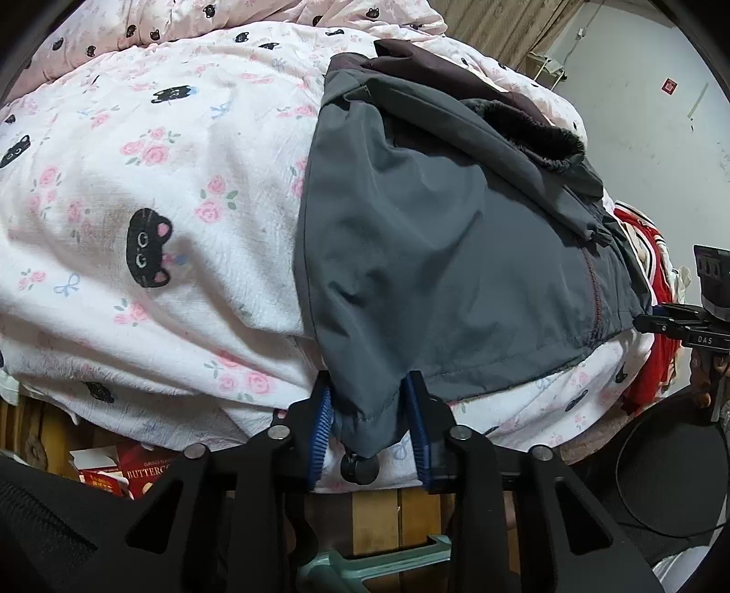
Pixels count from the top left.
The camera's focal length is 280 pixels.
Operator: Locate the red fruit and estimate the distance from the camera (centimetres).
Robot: I don't see the red fruit anywhere in the frame.
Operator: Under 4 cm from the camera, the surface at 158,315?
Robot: no
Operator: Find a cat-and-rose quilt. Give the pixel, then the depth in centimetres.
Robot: 151,181, 7.9 cm
